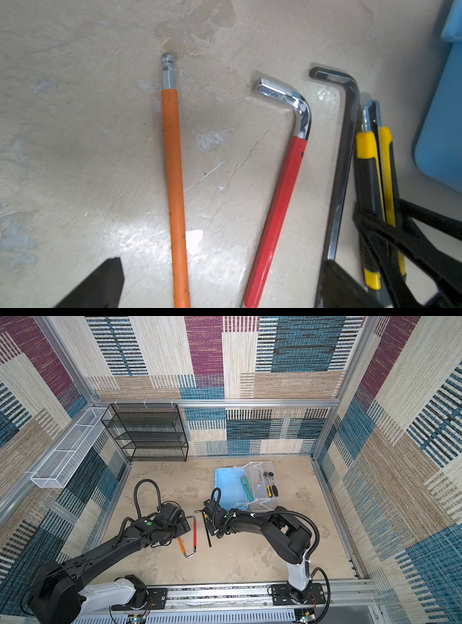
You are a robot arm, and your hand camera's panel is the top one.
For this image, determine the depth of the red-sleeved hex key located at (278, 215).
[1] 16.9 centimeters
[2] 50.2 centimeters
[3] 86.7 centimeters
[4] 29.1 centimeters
[1]
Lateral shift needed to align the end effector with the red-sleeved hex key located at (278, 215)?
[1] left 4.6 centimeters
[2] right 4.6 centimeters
[2]
